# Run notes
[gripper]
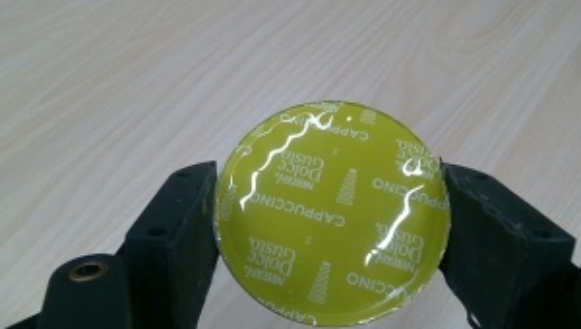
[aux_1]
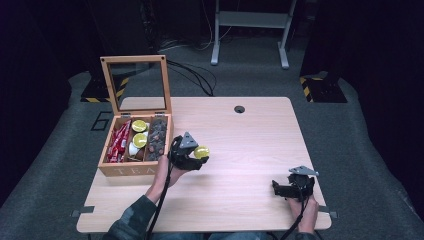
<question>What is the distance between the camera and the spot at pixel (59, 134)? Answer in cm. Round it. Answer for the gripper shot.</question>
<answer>25</answer>
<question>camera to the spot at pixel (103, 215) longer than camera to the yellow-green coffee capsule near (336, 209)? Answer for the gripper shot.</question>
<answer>Yes.</answer>
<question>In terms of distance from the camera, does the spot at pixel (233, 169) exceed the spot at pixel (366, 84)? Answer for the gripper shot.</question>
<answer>No.</answer>
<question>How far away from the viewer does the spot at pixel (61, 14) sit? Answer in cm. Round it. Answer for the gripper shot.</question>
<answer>31</answer>
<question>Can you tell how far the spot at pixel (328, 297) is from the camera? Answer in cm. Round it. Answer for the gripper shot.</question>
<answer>8</answer>
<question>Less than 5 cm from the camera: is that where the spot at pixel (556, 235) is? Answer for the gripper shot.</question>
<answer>No.</answer>
